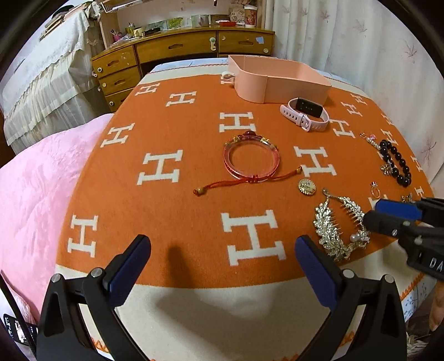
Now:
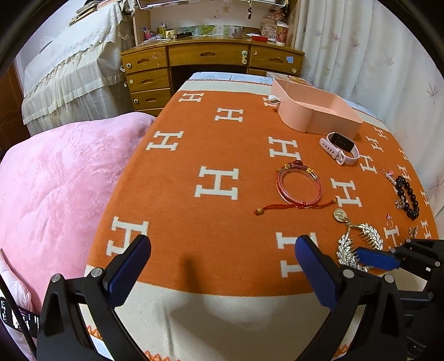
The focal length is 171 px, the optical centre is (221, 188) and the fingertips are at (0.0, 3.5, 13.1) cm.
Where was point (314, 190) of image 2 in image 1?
[270, 161]
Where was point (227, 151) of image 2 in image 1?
[174, 134]
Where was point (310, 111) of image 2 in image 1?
[264, 78]
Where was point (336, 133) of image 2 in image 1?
[299, 99]
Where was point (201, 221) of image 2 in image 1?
[142, 209]
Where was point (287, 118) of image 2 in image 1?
[242, 91]
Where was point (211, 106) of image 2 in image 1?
[164, 94]
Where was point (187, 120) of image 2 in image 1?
[140, 111]
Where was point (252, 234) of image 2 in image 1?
[193, 217]
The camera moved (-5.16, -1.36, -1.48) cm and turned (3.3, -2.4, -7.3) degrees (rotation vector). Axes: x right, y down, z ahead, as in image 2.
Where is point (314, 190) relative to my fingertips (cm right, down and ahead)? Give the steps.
Same point in image 1: (270, 161)
Lens distortion: too large to triangulate
Estimated depth ~ 18.8 cm
Right of the camera ~ 11.5 cm
Down from the camera ~ 0.3 cm
From the fingertips = (right, down, depth) - fingertips = (11.5, 0.3, 18.8) - (0.0, 3.5, 13.1) = (11.5, -3.2, 5.7) cm
Is that point where the fingertips would close? no
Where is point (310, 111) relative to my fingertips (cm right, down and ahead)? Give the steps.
Same point in image 1: (264, 78)
Lens distortion: too large to triangulate
Estimated depth ~ 22.2 cm
Right of the camera ~ 14.0 cm
Down from the camera ~ -12.1 cm
From the fingertips = (right, down, depth) - fingertips = (14.0, -12.1, 22.2) - (0.0, 3.5, 13.1) = (14.0, -15.6, 9.1) cm
Is that point where the fingertips would close? no
